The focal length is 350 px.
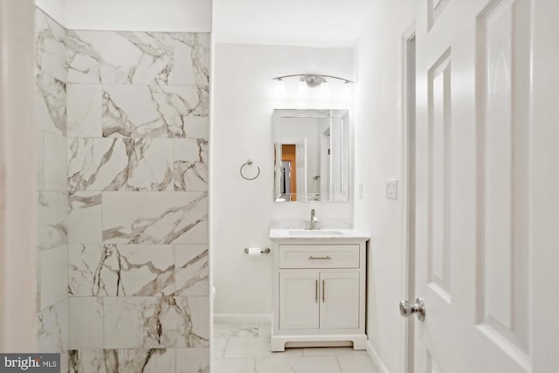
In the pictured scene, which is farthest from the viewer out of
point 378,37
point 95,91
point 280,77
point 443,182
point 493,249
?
point 280,77

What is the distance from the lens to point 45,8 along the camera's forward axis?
1.68m

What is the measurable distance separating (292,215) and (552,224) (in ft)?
8.94

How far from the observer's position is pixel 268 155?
315 centimetres

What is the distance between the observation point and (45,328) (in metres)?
1.69

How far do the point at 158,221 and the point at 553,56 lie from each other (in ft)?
5.90

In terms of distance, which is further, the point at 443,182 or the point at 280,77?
the point at 280,77

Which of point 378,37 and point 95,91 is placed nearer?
point 95,91

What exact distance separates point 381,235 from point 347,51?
1799 millimetres

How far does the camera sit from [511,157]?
58cm

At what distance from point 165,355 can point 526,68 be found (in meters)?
2.03

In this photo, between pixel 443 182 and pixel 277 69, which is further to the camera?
pixel 277 69

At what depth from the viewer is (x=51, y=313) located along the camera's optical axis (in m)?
1.73

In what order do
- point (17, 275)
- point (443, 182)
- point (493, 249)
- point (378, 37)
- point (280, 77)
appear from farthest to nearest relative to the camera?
point (280, 77) > point (378, 37) > point (443, 182) > point (493, 249) > point (17, 275)

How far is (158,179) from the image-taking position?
189 centimetres

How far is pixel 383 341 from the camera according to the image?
224 centimetres

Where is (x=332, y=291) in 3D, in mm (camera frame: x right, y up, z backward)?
(394, -781, -2582)

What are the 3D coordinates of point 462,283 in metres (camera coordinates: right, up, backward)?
(0.39, -0.21, -0.74)

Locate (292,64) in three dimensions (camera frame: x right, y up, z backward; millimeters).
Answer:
(116, 1123, -3182)

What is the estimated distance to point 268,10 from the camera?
2.56 m

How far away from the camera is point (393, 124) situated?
208 cm

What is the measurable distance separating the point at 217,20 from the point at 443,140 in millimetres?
2409

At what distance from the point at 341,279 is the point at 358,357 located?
547mm
